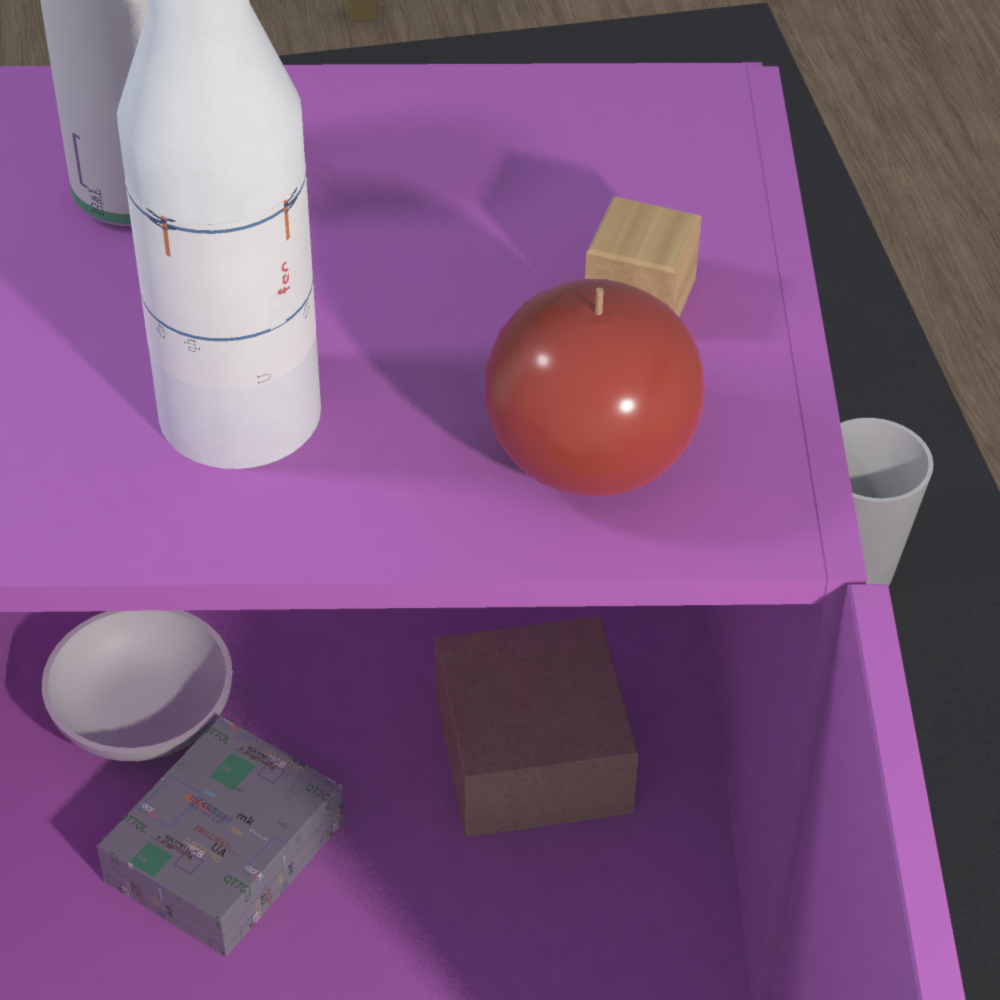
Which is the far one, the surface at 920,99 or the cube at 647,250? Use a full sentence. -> Of the surface at 920,99 and the cube at 647,250, the more remote from the camera is the surface at 920,99.
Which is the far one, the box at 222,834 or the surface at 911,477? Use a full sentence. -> Of the box at 222,834 and the surface at 911,477, the more remote from the camera is the surface at 911,477.
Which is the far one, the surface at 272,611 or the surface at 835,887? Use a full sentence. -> Of the surface at 272,611 and the surface at 835,887, the more remote from the camera is the surface at 272,611.
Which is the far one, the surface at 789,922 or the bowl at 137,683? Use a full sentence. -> Of the surface at 789,922 and the bowl at 137,683, the more remote from the camera is the bowl at 137,683.
